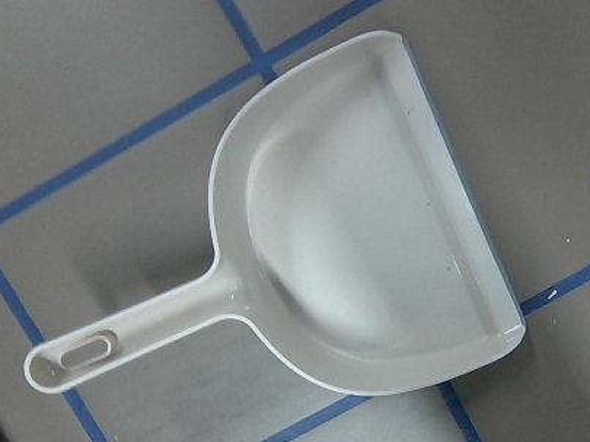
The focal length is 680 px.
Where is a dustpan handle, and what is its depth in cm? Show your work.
Location: (57, 365)
Edge pixels: (28, 379), (238, 284)
Size in pixels = √((238 − 28)² + (379 − 284)²) = 230 px
True size ≈ 13.1 cm
Distance from the camera = focal length × true size / size in pixels = 680 × 13.1 / 230 = 38.7 cm
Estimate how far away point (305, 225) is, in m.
0.472
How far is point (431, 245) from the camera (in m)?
0.473
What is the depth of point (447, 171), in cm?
46.5
